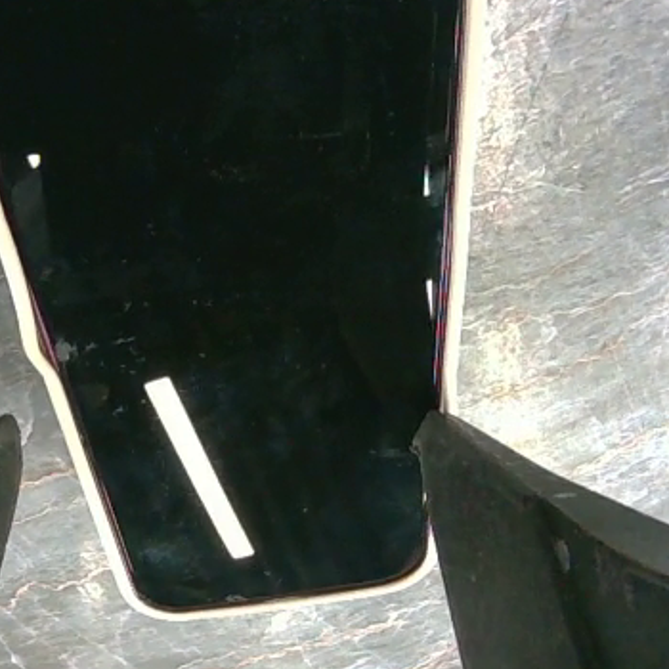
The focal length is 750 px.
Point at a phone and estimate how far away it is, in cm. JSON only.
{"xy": [211, 104], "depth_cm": 11.2}
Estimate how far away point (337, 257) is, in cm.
12.8
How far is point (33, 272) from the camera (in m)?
0.128
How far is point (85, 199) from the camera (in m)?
0.120
